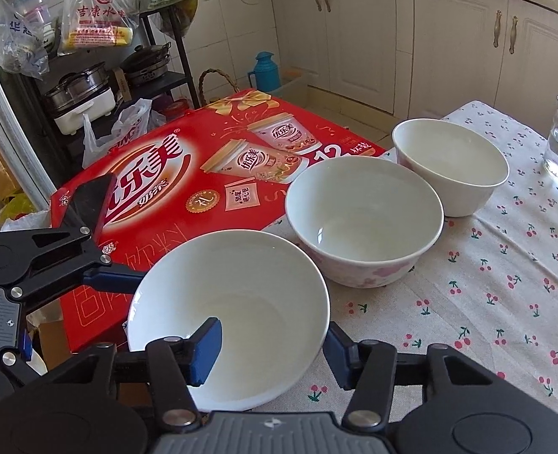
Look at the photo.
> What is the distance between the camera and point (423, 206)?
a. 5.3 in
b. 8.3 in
b
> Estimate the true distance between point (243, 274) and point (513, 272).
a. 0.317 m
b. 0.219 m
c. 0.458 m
b
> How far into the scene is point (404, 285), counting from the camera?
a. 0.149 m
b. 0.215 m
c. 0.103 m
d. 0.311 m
b
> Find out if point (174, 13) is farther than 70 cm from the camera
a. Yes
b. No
a
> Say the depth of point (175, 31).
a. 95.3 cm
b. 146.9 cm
a
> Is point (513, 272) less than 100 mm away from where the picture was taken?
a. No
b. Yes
a
